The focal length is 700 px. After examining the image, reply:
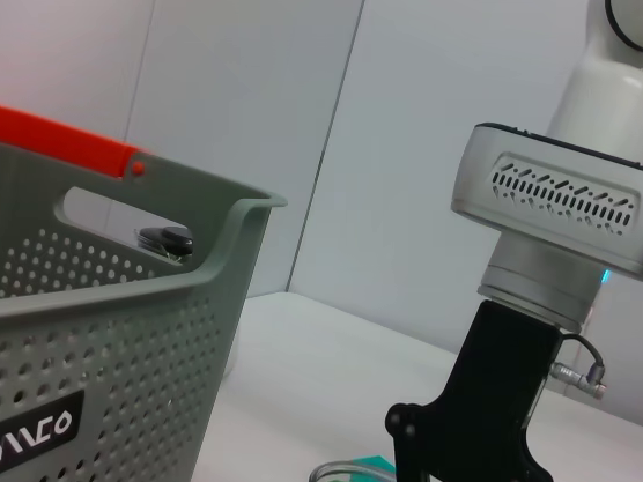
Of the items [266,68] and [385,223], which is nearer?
[266,68]

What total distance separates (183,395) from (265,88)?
19.95 inches

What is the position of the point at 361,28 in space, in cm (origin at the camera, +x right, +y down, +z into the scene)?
(5.4, -28.8, 95.3)

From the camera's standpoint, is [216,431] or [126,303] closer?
[126,303]

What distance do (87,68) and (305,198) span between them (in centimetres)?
45.1

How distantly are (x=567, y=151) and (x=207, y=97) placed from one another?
44.1 cm

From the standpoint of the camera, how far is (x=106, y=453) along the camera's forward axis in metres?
0.310

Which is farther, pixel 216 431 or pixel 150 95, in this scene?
pixel 150 95

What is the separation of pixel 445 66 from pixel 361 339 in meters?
0.370

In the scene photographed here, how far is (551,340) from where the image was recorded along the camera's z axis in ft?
1.209

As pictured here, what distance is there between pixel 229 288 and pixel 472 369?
13.9 centimetres

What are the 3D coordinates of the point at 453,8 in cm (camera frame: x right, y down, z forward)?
(17.0, -30.0, 90.7)

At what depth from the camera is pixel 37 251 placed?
0.490m

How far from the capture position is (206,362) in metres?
0.373

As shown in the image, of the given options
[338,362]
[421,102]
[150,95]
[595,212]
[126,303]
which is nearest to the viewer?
[126,303]

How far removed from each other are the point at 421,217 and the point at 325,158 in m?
0.159

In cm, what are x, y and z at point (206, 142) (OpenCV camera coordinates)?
(-12.0, -10.3, 73.5)

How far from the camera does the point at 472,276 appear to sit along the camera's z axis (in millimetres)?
917

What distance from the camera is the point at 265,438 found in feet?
1.776

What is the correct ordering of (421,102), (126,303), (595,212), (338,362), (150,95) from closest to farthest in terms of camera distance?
1. (126,303)
2. (595,212)
3. (150,95)
4. (338,362)
5. (421,102)

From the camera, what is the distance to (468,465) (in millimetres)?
379

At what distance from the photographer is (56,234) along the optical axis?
19.13 inches

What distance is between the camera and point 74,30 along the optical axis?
54.6cm
